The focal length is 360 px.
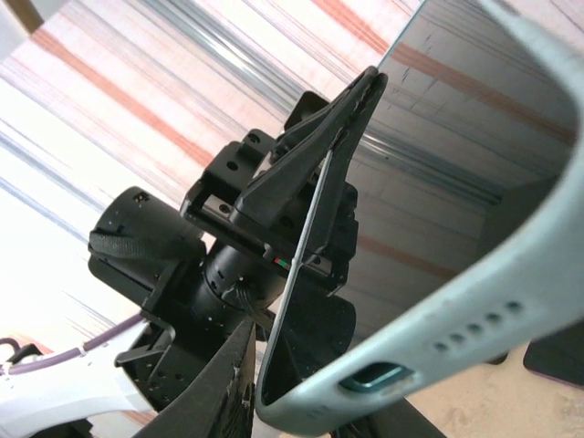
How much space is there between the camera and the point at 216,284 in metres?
0.224

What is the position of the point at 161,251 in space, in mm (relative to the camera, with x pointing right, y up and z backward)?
(-87, -23, -243)

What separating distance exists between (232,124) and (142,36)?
0.951 ft

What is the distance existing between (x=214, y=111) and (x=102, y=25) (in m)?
0.316

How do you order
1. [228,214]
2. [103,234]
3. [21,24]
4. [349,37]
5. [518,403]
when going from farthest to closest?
[21,24]
[349,37]
[518,403]
[103,234]
[228,214]

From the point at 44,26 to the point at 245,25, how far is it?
17.42 inches

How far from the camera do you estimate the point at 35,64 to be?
772mm

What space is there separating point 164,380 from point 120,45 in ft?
2.688

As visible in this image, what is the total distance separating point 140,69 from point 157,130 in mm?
150

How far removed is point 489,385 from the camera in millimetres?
396

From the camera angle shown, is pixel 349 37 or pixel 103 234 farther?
pixel 349 37

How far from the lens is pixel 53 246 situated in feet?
2.421

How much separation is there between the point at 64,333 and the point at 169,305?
0.626 metres

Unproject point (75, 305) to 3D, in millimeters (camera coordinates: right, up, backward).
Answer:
(-442, -182, -735)

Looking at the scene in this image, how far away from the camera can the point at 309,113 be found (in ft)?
0.793

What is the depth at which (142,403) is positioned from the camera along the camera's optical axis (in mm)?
278

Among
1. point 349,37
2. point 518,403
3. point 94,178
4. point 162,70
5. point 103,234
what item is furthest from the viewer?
point 162,70

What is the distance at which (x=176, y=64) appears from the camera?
84.6 cm

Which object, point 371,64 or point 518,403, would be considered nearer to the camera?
point 518,403

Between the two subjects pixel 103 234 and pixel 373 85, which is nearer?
pixel 373 85

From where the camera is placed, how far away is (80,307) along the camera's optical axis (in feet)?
2.420

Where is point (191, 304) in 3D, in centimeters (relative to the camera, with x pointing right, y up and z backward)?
(-6.9, -6.1, -25.1)

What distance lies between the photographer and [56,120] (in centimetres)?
76.9
